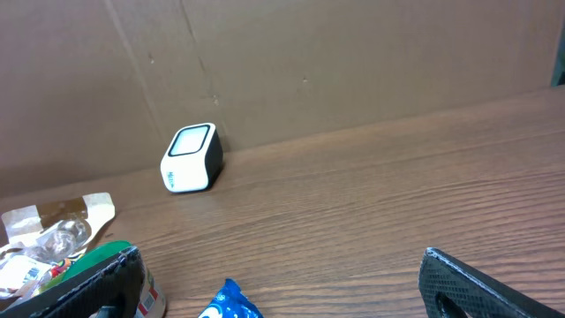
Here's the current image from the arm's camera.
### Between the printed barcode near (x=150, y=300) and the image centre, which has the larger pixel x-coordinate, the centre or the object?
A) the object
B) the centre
B

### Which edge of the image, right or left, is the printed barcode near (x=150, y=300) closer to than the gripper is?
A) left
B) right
A

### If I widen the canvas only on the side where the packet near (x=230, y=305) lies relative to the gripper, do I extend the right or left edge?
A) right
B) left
B

